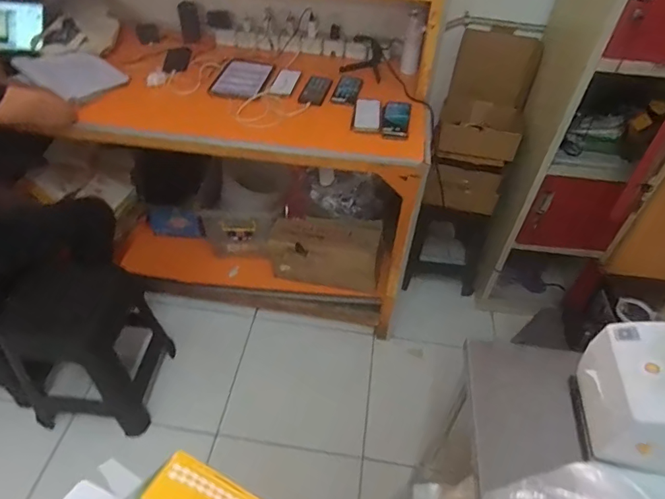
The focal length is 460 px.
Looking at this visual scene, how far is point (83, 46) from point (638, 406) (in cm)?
181.7

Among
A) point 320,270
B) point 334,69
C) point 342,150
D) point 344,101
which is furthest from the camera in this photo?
point 320,270

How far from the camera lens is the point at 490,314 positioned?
79.08 inches

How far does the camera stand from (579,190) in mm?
1552

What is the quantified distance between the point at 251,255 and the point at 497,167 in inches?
39.18

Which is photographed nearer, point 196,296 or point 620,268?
point 620,268

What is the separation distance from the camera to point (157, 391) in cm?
175.4

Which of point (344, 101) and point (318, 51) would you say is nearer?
point (344, 101)

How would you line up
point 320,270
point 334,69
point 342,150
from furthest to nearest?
point 320,270 → point 334,69 → point 342,150

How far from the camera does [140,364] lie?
1620 millimetres

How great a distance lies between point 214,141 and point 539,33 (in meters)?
1.125

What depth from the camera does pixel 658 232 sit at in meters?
1.438

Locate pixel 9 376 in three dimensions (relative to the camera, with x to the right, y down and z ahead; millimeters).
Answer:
(-1141, 449, 1629)

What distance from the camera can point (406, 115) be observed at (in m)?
1.353

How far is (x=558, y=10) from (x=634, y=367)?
126.0cm

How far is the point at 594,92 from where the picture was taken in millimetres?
1426

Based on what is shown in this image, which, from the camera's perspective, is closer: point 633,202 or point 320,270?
point 633,202

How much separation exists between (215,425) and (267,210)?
84.9cm

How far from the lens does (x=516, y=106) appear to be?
1669 millimetres

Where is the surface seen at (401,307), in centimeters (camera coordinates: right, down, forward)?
(32.8, 27.5, 219.5)

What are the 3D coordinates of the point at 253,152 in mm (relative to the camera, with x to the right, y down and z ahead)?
(-220, -267, 1273)

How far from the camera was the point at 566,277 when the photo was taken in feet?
5.813

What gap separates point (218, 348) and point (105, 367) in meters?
0.418
